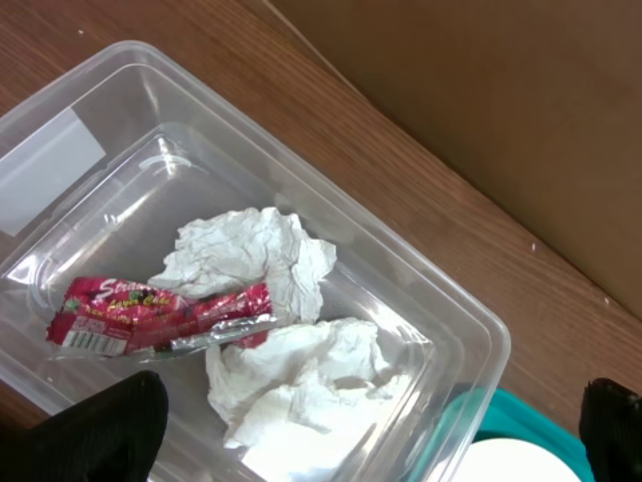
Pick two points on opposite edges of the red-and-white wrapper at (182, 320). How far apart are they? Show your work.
Real size ≈ 13.5 cm
Edge pixels: (56, 315), (276, 324)
Size in the image = √((276 - 56)² + (324 - 315)²) = 220 px
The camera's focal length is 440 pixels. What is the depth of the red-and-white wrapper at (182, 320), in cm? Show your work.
Distance = focal length · real size / size in the image = 440 · 13.5 / 220 = 27.0 cm
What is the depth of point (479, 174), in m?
0.42
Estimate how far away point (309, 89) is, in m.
0.41
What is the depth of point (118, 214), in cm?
33.1
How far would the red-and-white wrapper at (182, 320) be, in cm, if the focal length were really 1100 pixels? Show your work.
Distance = focal length · real size / size in the image = 1100 · 13.5 / 220 = 67.5 cm
